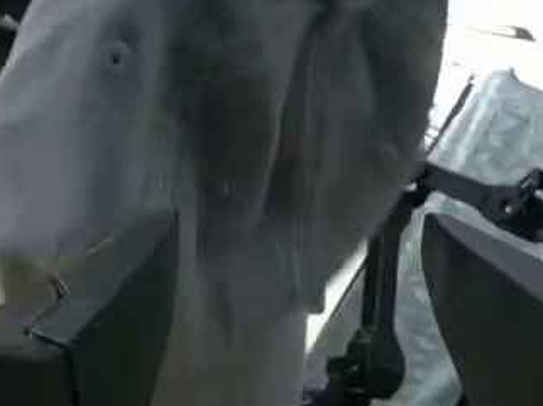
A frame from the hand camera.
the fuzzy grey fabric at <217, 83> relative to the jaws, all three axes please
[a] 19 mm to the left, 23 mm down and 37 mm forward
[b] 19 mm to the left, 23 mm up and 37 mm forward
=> [b] 19 mm to the left, 23 mm up and 37 mm forward
